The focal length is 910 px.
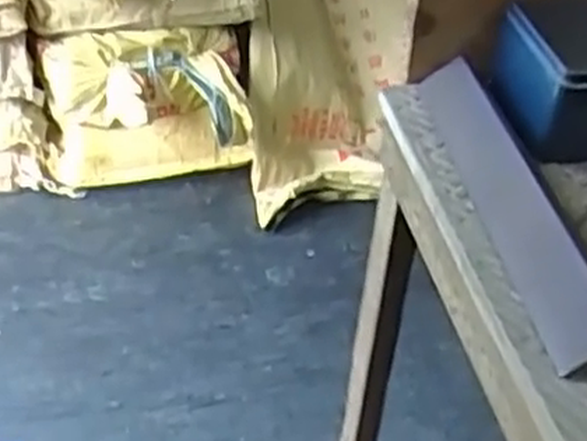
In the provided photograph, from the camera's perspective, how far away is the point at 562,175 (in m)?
0.550

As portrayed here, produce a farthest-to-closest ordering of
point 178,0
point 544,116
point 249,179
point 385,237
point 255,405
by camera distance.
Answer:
1. point 249,179
2. point 178,0
3. point 255,405
4. point 385,237
5. point 544,116

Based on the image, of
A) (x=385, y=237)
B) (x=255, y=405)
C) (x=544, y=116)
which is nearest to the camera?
(x=544, y=116)

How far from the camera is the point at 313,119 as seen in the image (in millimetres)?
1975

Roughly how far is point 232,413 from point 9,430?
0.339m

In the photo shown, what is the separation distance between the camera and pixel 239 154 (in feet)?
6.065

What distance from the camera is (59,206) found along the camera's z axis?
1836 millimetres

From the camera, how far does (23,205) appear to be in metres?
1.819

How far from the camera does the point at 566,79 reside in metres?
0.514

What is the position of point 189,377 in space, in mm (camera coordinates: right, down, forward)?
(-170, 254, 1485)

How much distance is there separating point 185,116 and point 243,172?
17.9 centimetres

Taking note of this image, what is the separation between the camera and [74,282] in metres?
1.636

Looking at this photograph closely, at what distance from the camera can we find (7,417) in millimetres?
1390

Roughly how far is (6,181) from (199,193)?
0.393 metres

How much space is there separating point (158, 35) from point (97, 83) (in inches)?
6.00

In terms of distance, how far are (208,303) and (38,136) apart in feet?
1.629

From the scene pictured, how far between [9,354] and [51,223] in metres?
0.316

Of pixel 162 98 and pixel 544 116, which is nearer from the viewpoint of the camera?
pixel 544 116

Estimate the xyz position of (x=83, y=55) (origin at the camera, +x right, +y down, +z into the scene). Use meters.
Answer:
(-0.406, -0.318, 1.727)

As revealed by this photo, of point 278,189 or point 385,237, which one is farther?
point 278,189

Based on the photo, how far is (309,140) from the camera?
1984mm

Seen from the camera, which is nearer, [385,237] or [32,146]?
[385,237]

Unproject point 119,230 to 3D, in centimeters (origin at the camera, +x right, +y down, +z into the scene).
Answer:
(-34.2, 1.9, 177.3)
